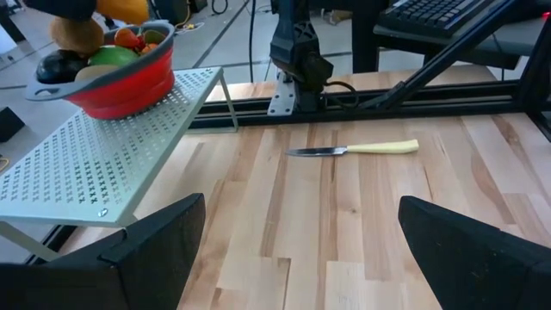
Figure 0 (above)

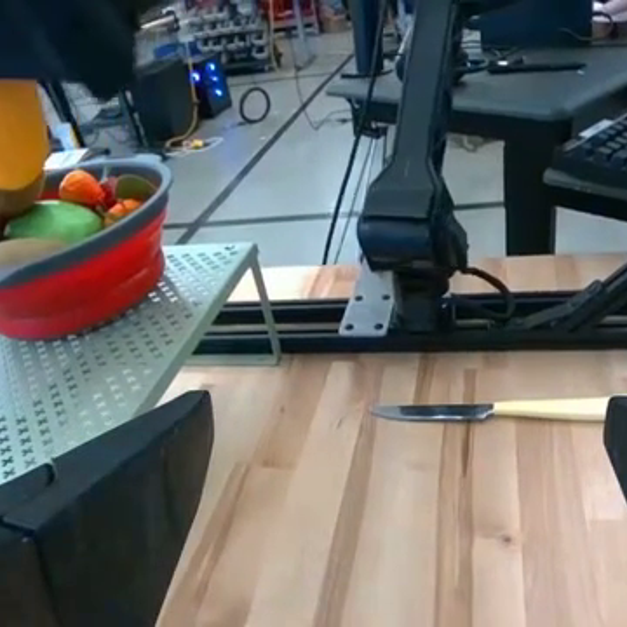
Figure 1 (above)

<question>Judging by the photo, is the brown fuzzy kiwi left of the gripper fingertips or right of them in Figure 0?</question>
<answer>left</answer>
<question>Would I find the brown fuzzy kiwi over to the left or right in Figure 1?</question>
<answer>left</answer>
